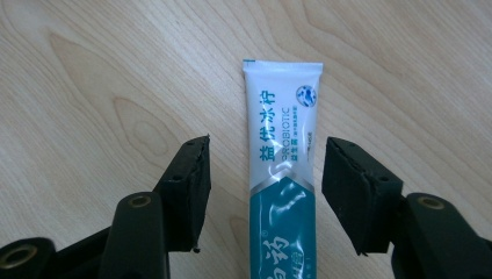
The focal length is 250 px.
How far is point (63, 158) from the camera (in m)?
0.145
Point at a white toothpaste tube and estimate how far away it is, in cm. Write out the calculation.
Position in the image: (282, 84)
Opposite edges: (250, 169), (312, 169)
Size in the image = 312 - 250 = 62 px
Physical size ≈ 3.3 cm
Distance from the camera = focal length · physical size / size in the image = 250 · 3.3 / 62 = 13.3 cm
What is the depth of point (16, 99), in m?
0.148
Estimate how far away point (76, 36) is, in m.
0.151
